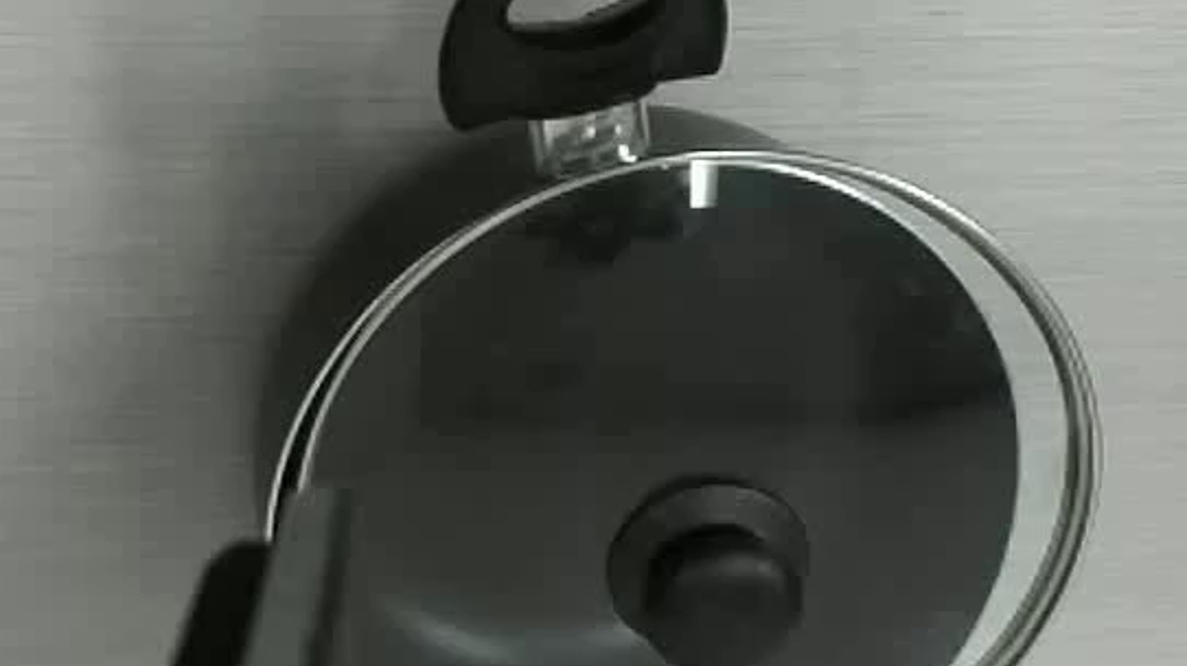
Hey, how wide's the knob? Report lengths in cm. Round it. 6
